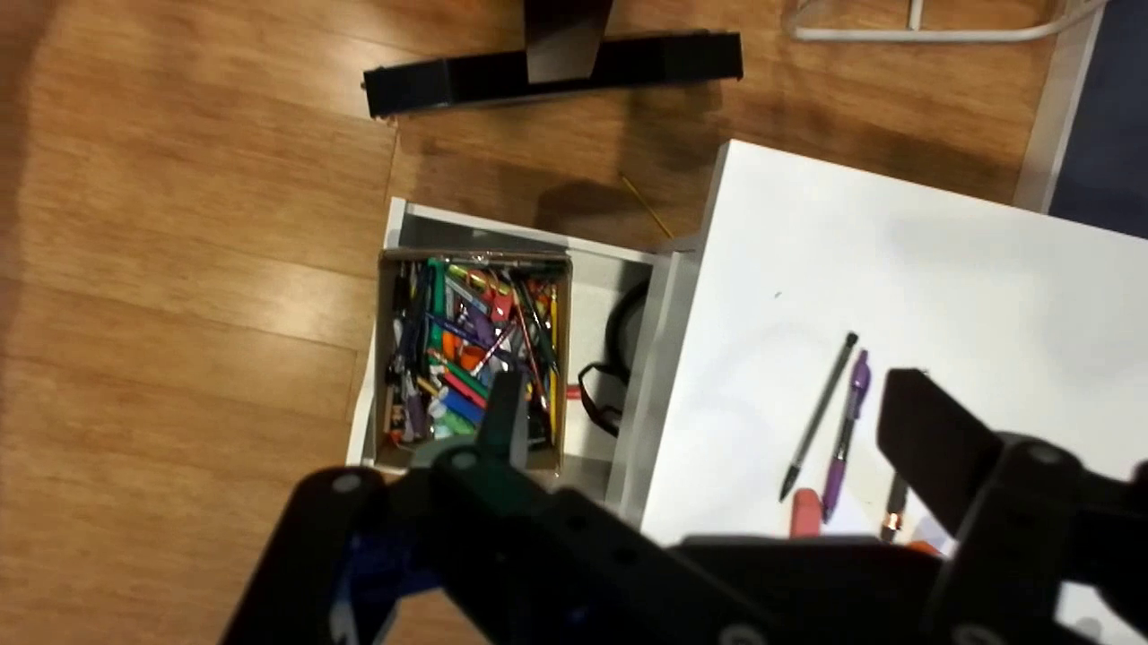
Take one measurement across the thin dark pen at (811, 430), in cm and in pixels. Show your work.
Actual size ≈ 14.7 cm
Endpoints: (780, 501), (854, 332)
Apparent size = sqrt((854 - 780)^2 + (501 - 332)^2) = 184 px
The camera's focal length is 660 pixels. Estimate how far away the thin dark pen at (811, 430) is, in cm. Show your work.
Distance from the camera = focal length * actual size / apparent size = 660 * 14.7 / 184 = 52.7 cm
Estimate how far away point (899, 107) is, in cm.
125.1
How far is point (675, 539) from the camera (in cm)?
53.1
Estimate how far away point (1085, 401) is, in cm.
53.6
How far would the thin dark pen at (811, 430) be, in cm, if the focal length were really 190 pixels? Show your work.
Distance from the camera = focal length * actual size / apparent size = 190 * 14.7 / 184 = 15.2 cm
